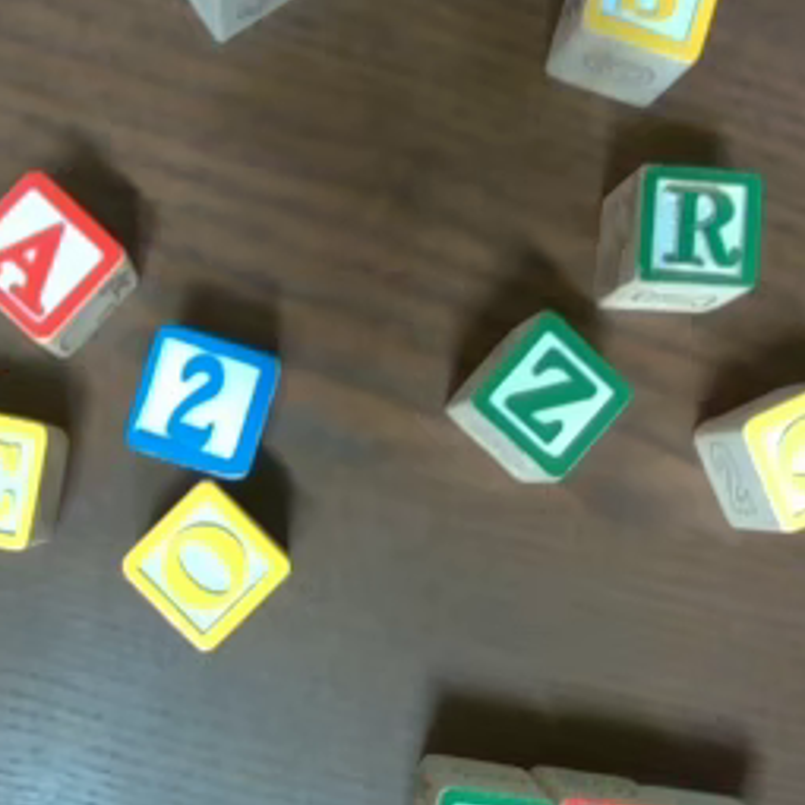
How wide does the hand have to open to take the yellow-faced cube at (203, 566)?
I'd say 3.0 centimetres.
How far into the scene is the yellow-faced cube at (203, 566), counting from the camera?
I'd estimate 24.0 centimetres.
